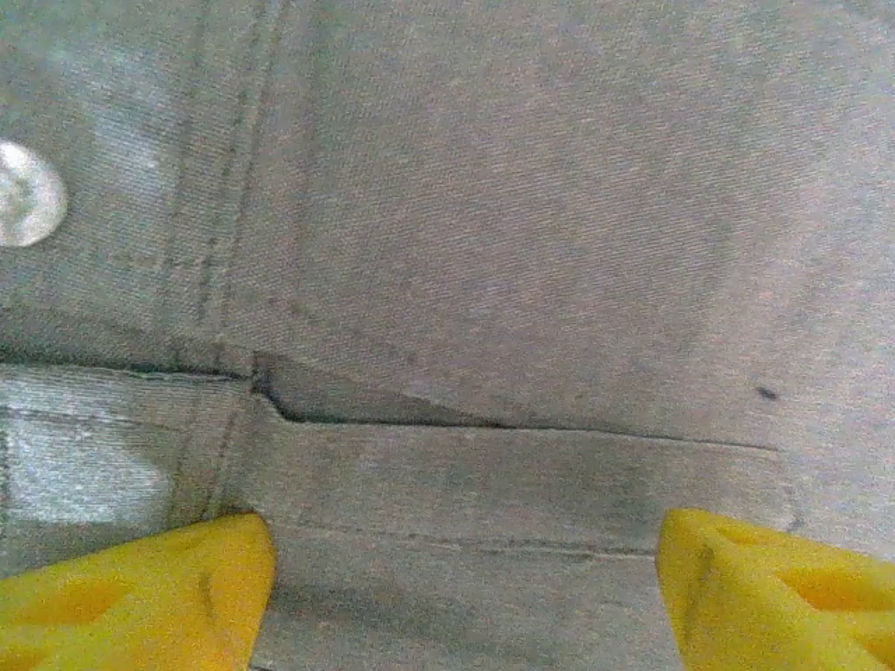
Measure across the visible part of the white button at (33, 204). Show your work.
Physical size ≈ 1.1 cm
Opposite edges: (33, 154), (33, 243)
Apparent size = 243 - 154 = 89 px
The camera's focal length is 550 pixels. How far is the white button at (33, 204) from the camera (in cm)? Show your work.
Depth = focal length * physical size / apparent size = 550 * 1.1 / 89 = 6.8 cm
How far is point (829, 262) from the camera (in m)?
0.09
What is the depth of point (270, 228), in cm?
7.5
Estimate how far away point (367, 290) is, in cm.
8.0
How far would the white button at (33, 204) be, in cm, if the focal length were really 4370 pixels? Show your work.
Depth = focal length * physical size / apparent size = 4370 * 1.1 / 89 = 54.0 cm
